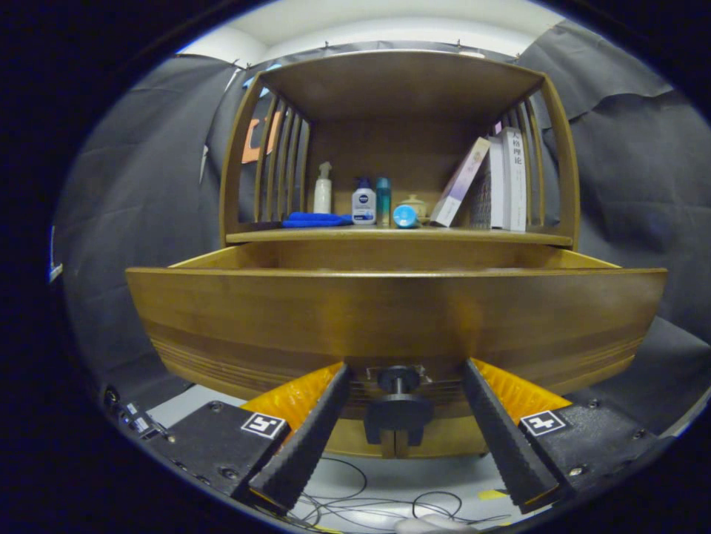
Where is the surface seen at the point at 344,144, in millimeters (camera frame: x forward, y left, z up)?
(559, 49, 372)

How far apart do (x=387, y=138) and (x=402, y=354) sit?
604 mm

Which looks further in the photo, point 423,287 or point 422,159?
point 422,159

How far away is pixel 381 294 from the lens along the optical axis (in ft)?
0.41

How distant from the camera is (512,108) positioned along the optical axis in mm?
337

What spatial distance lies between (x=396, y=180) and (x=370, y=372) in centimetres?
53.6

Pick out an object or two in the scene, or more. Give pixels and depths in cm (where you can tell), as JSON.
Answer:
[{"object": "folded blue cloth", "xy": [315, 219], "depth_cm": 47.2}, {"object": "dark round knob", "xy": [398, 403]}, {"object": "white bottle", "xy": [364, 205], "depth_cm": 54.5}, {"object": "wooden drawer", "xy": [392, 318], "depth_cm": 12.7}, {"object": "blue round lid", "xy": [405, 216]}, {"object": "spray bottle", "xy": [323, 189], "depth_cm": 55.3}]

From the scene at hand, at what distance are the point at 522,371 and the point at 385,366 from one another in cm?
10.2

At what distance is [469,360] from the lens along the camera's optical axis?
0.12 meters

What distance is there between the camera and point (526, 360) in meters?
0.12

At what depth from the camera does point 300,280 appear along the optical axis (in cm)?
12.8

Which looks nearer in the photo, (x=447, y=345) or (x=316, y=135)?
(x=447, y=345)

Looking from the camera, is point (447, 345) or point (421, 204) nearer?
point (447, 345)

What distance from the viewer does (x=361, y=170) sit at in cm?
56.7

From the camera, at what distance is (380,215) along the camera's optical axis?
22.26 inches

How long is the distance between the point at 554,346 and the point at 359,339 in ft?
0.45

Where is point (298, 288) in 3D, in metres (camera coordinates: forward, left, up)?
(0.130, 0.032, -0.013)

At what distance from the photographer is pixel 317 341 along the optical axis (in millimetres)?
139
